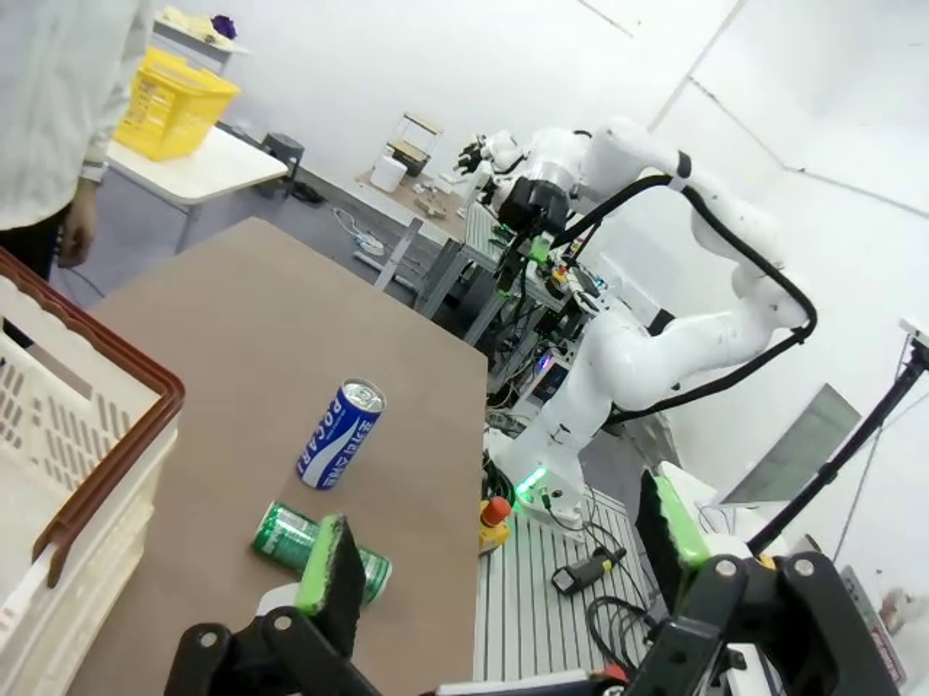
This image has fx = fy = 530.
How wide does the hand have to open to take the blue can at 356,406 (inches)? 1.9 inches, roughly.
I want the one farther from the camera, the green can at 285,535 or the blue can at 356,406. The blue can sits farther back.
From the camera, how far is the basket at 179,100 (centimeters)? I'd estimate 88.0 centimeters.
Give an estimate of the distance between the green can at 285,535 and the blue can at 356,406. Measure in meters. My estimate is 0.146 meters.
